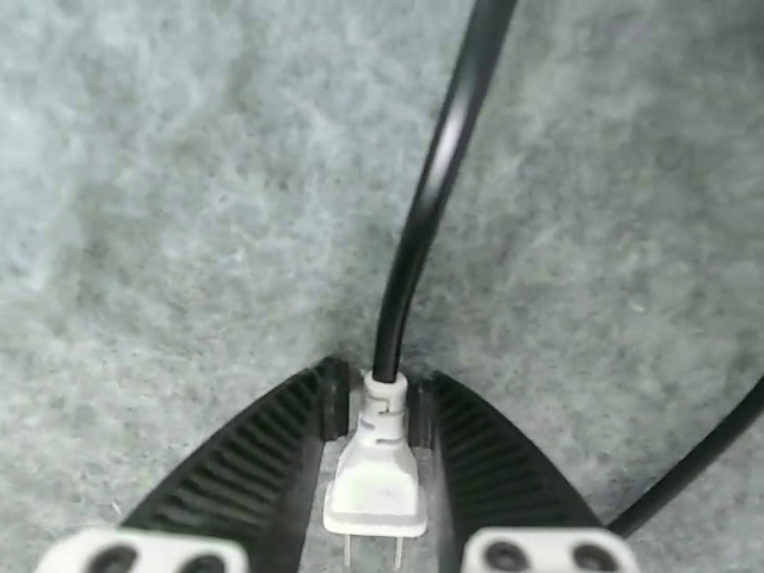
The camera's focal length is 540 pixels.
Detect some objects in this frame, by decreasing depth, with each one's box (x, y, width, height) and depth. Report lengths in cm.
black cable: [608, 377, 156, 160], 13.4 cm
black cable: [372, 0, 145, 382], 7.7 cm

